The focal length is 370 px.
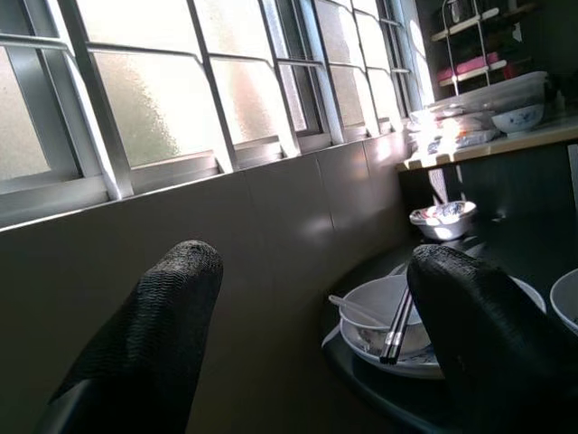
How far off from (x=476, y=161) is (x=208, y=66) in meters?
0.64

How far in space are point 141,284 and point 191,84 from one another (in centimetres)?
58.5

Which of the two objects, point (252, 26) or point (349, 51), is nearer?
point (252, 26)

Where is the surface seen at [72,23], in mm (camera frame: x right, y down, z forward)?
(-260, -234, 440)

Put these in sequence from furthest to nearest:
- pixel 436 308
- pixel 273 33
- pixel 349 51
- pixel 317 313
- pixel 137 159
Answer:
pixel 349 51
pixel 273 33
pixel 317 313
pixel 137 159
pixel 436 308

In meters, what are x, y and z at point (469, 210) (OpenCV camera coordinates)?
(0.371, -0.015, 0.753)

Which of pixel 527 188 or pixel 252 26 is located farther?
pixel 527 188

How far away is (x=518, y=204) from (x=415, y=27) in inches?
28.84

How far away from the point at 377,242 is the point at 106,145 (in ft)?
1.98

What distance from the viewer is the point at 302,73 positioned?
0.86 m

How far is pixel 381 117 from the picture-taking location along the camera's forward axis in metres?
1.10

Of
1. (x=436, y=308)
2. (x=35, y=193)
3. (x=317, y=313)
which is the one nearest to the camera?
(x=436, y=308)

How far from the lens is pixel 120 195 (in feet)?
1.49

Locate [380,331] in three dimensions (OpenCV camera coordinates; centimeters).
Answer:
(9.1, 11.4, 36.7)

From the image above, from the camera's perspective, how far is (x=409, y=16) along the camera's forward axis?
123.0 centimetres

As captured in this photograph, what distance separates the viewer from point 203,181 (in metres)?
0.48

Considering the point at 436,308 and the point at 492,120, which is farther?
the point at 492,120

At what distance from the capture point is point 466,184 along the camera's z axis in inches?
34.55

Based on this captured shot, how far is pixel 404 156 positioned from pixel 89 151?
2.568 ft

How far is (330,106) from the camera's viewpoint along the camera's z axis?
876 millimetres

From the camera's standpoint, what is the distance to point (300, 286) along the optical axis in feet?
2.02

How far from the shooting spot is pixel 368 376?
393mm

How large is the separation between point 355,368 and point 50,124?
0.47 meters
